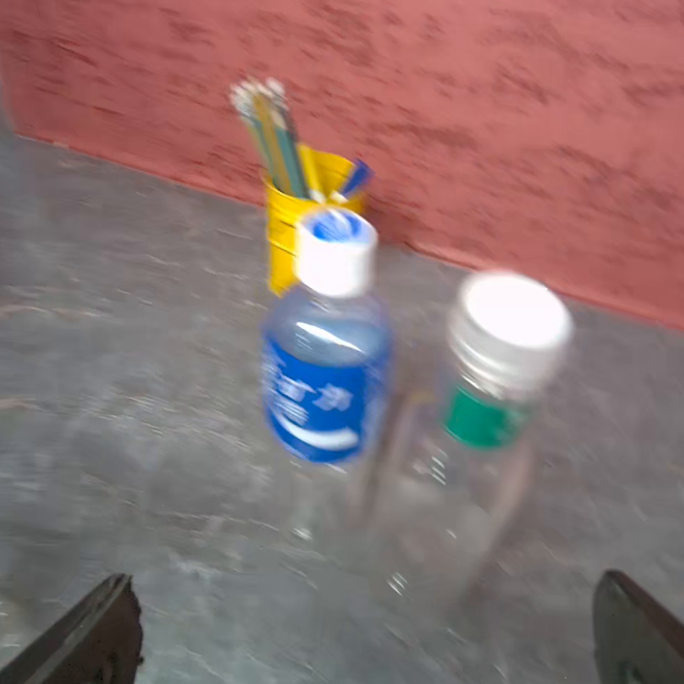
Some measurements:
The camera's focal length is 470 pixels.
### Robot: what's my move to the yellow pencil cup at 286,208 in my own frame, on all axes in centimetres? Leave out the unit. Positive means right and down and forward.
[-6.6, 0.0, 34.4]

### Give me the side offset to the bottle at 457,456, measured from the fingertips. Report lengths in centimetres. Leave out the unit. Positive means right.
4.1

### How far does the white cap at 337,237 sit to either side of the jaws in centimetres? Leave out the unit. Positive means right.
-1.0

### How far ahead of the fingertips, along the gripper's axis, is the white cap at 337,237 in centimetres? Leave out the unit.
11.8

### According to the camera on the gripper, do we move up or down to point at the white cap at 337,237?
up

